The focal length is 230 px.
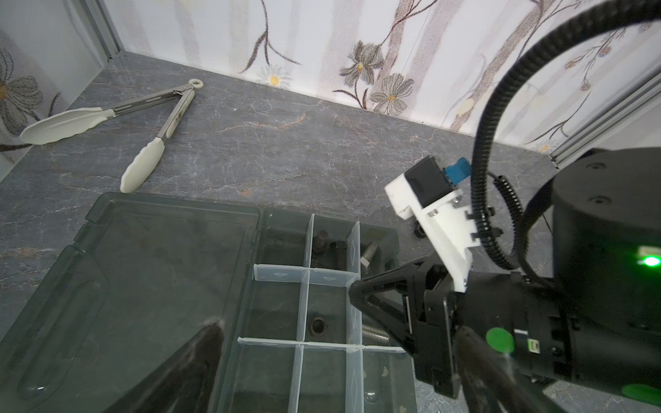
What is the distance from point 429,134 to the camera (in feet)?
1.918

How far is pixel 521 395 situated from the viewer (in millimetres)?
61

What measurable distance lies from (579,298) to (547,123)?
784 millimetres

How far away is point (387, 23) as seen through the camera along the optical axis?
46.2 centimetres

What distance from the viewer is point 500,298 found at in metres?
0.147

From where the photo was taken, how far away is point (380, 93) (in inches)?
22.63

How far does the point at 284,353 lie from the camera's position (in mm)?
283

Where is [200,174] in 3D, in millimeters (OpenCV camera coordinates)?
(-202, -47, 373)

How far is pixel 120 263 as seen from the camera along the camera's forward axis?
0.289 metres

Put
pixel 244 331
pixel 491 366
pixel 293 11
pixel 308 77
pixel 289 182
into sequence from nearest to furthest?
pixel 491 366, pixel 244 331, pixel 289 182, pixel 293 11, pixel 308 77

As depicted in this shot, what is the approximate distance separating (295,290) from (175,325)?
0.138 meters

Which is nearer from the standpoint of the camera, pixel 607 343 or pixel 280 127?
pixel 607 343

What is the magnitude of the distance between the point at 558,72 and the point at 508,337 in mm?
708

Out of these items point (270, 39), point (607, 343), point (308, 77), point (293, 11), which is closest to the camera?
point (607, 343)

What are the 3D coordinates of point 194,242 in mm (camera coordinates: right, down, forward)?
(-180, 45, 319)

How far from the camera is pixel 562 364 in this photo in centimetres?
12.8

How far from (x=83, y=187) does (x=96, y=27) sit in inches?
12.46

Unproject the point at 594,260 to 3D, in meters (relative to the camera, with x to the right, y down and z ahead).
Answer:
(0.113, 0.022, 0.096)

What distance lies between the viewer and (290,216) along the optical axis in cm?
33.0

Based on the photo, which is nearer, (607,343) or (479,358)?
(479,358)

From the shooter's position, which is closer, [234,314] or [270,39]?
[234,314]

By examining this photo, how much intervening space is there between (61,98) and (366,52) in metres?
0.561

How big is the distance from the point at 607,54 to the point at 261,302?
2.863 ft
